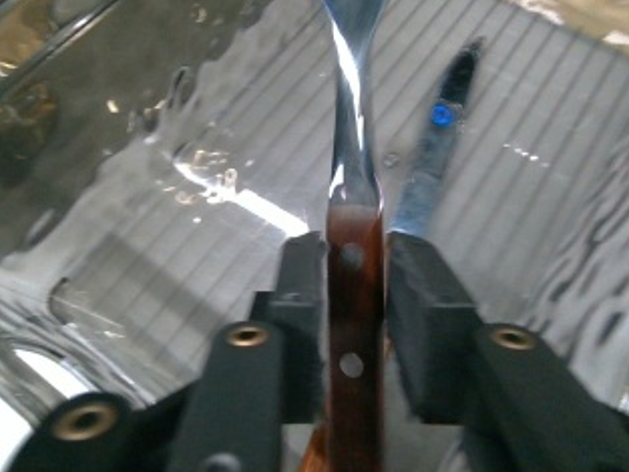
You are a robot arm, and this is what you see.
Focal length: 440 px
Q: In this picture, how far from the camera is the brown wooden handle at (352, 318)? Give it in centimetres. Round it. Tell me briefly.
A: About 9 centimetres from the camera.
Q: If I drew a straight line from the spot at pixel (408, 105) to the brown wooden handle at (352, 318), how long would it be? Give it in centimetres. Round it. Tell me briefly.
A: That's roughly 13 centimetres.
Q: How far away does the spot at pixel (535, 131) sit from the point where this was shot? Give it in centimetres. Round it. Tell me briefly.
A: 19 centimetres.
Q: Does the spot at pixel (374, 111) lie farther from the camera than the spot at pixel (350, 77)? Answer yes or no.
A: yes
